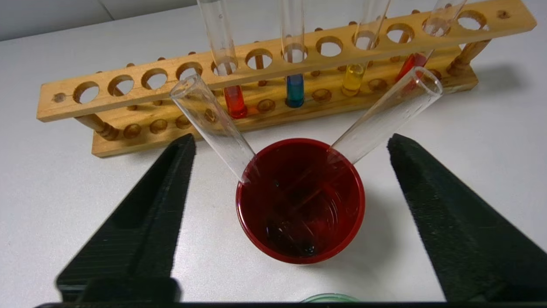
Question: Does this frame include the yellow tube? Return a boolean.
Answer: true

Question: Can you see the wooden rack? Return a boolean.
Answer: true

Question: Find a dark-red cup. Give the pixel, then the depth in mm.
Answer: (300, 201), 254 millimeters

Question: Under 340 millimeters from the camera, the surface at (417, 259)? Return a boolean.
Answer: true

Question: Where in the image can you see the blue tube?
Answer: (294, 88)

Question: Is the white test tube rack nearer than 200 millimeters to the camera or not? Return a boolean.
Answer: I can't find the white test tube rack in this picture.

